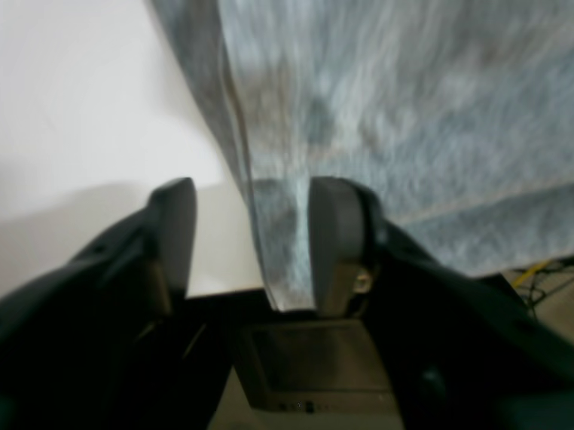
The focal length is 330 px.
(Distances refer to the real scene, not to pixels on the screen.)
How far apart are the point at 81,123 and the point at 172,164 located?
4.7cm

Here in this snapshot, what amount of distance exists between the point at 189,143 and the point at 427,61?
95mm

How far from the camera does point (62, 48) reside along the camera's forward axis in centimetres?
13.0

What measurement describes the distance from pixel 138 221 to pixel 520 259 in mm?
147

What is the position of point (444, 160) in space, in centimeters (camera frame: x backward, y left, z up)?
(-13.3, -6.1, 2.1)

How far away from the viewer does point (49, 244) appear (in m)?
0.181

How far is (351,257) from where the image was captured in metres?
0.082

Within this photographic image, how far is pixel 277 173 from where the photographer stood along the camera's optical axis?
0.445 ft

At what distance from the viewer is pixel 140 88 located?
0.131m

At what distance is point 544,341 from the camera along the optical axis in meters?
0.055

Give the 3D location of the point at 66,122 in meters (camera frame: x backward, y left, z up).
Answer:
(-0.144, 0.104, 0.044)

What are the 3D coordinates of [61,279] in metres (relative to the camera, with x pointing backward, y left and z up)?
(-0.063, 0.046, -0.013)

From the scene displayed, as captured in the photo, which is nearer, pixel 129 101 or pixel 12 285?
pixel 129 101

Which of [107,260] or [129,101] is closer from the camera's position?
[107,260]

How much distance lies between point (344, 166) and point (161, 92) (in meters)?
0.081

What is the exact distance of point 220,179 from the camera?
142 mm

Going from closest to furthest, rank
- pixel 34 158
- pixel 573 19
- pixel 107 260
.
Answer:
pixel 107 260, pixel 573 19, pixel 34 158

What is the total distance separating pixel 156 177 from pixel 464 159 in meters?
0.131

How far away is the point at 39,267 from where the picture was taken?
191mm

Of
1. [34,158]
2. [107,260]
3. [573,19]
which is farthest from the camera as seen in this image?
[34,158]

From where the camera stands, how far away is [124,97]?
0.439 feet

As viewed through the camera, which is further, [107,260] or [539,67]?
[539,67]

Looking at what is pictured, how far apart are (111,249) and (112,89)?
0.091m
